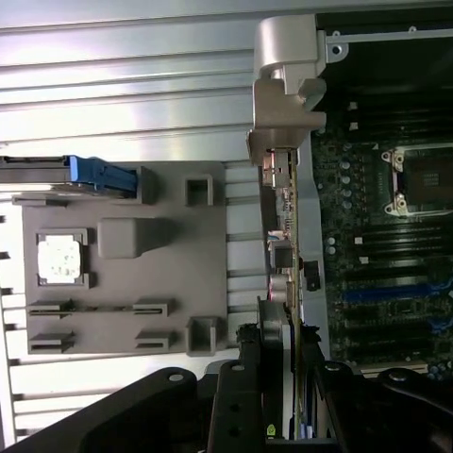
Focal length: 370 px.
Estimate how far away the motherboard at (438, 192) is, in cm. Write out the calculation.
True size ~ 30.5 cm
Opposite edges: (436, 92), (444, 378)
Apparent size = sqrt((444 - 436)**2 + (378 - 92)**2) = 286 px
Distance from the camera = focal length * true size / apparent size = 370 * 30.5 / 286 = 39.5 cm
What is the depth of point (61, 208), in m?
0.40
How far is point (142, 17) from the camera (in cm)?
39.4
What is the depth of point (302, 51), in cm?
23.5
